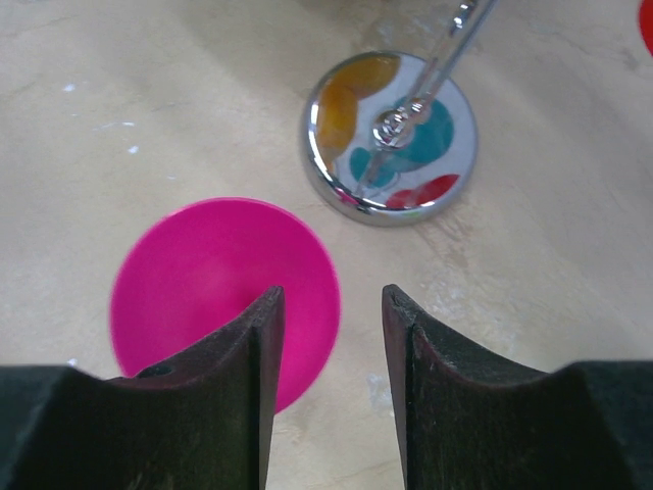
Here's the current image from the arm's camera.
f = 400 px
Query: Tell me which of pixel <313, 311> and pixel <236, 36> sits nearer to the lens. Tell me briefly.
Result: Should be pixel <313, 311>.
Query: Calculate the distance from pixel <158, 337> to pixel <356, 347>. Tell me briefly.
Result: approx 17.5 centimetres
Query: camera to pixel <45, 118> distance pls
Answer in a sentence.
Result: Pixel <45, 118> sits about 30.8 centimetres away.
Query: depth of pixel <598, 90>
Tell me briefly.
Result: About 36.9 centimetres.
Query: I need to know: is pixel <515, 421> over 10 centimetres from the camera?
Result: no
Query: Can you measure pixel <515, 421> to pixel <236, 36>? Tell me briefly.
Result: Somewhere around 36.8 centimetres.
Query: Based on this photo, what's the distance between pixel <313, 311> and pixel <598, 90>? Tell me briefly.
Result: Roughly 36.8 centimetres in a straight line.
